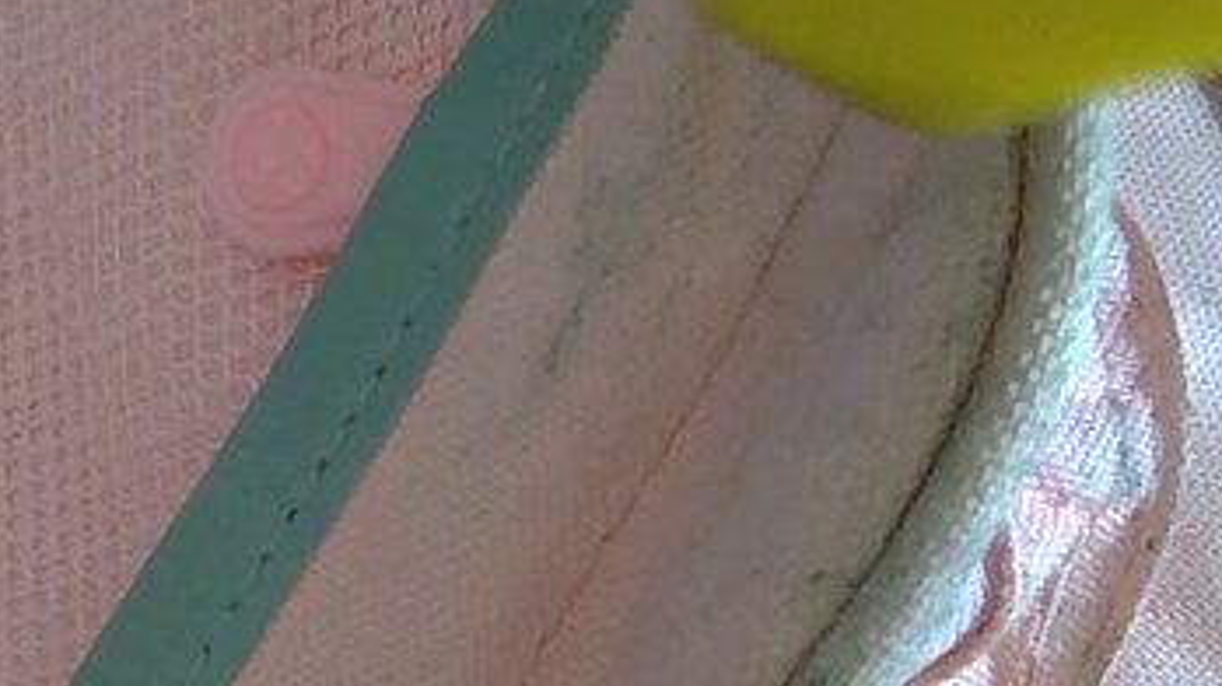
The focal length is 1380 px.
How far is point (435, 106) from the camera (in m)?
0.096
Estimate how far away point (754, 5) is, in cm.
8.8
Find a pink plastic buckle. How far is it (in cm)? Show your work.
Position in the image: (306, 141)
Edges: (248, 247), (335, 75)
Apparent size = √((335 − 248)² + (247 − 75)²) = 193 px
True size ≈ 1.4 cm
Distance = focal length × true size ÷ apparent size = 1380 × 1.4 ÷ 193 = 10.0 cm
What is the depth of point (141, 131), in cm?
10.3
